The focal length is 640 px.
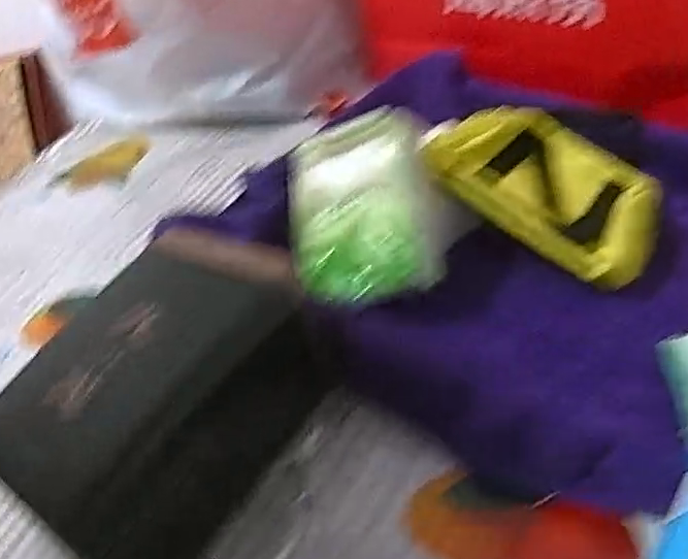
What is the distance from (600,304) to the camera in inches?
10.38

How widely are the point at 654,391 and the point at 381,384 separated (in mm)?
107

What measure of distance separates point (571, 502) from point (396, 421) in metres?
0.073

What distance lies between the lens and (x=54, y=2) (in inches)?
16.39

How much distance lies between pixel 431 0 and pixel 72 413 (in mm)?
325

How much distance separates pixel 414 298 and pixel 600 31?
0.662 feet

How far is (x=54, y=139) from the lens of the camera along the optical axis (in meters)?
0.841

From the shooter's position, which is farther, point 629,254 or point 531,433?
point 629,254

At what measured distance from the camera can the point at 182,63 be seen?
411 millimetres

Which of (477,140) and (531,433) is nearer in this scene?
(531,433)

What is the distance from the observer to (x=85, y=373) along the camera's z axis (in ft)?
0.644

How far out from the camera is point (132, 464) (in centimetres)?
17.1

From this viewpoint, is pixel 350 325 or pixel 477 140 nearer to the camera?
pixel 350 325

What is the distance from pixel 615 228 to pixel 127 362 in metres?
0.204

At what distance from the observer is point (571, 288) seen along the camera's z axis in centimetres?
27.4

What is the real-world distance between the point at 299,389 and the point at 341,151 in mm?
105

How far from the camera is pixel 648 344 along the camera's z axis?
0.792 feet

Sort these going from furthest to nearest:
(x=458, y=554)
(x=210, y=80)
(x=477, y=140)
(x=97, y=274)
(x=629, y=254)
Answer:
(x=210, y=80), (x=97, y=274), (x=477, y=140), (x=629, y=254), (x=458, y=554)

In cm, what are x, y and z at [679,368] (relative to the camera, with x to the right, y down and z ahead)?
(12.7, 2.9, 21.7)

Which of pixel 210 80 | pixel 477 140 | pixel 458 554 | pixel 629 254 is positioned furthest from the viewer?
pixel 210 80

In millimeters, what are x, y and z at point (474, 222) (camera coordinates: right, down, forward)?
(62, -28, 299)

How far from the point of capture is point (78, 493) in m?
0.162

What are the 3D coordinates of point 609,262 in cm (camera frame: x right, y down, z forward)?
(11.0, -1.1, 25.1)
